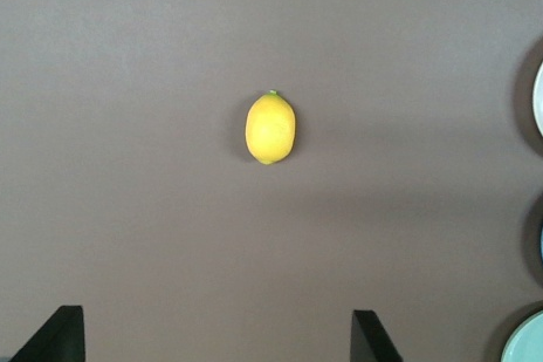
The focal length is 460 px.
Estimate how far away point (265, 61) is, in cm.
59.8
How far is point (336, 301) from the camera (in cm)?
66.0
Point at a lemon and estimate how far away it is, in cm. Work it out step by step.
Position in the image: (270, 121)
Endpoints: (270, 90), (270, 163)
Apparent size = 163 - 90 = 73 px
True size: about 9.2 cm
Distance = focal length * true size / apparent size = 460 * 9.2 / 73 = 58.0 cm
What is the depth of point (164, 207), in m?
0.64
